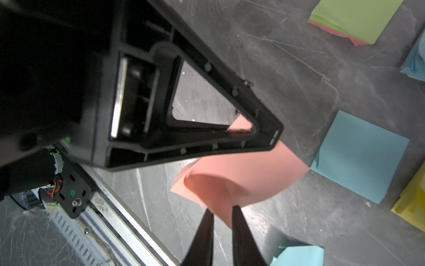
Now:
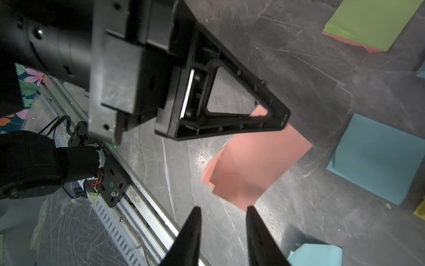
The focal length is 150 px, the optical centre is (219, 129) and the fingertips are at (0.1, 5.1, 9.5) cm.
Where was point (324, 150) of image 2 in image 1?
[308, 149]
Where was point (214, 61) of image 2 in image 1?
[165, 47]
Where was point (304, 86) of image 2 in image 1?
[288, 80]
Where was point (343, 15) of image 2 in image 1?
[330, 2]
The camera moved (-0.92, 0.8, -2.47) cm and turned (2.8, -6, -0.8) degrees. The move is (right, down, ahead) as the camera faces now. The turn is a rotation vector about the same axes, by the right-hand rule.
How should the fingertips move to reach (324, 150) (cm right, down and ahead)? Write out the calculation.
Match in image 1: (308, 149)
Lens distortion: small
With the camera's turn undone = (308, 149) rotated by (-2.8, 6, 0.8) degrees = (331, 160)
Parallax in y = 160 − 150 = 10 px
Pixels from centre = 160 − 129 = 31 px
Depth = (focal length × move down − pixels from centre × move ahead) / parallax = (150 × 0.8 − 31 × (-2.47)) / 10 = (120 − (-76.57)) / 10 = 196.57 / 10 = 19.7 cm
Right of the camera ≈ 13.9 cm
Down from the camera ≈ 2.6 cm
From the fingertips = (right, down, depth) − fingertips = (13.9, 2.6, 19.7) − (0.1, 5.1, 9.5) = (13.8, -2.5, 10.2) cm
Between the fingers? no
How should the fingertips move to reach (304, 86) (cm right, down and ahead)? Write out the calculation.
Match in image 1: (288, 80)
Lens distortion: small
With the camera's turn undone = (288, 80) rotated by (-2.8, 6, 0.8) degrees = (308, 87)
Parallax in x = 308 − 304 = 4 px, too small to triangulate
Estimated depth ≈ 21.1 cm
Right of the camera ≈ 12.0 cm
Down from the camera ≈ -5.6 cm
From the fingertips = (right, down, depth) − fingertips = (12.0, -5.6, 21.1) − (0.1, 5.1, 9.5) = (11.9, -10.7, 11.6) cm
Between the fingers? no
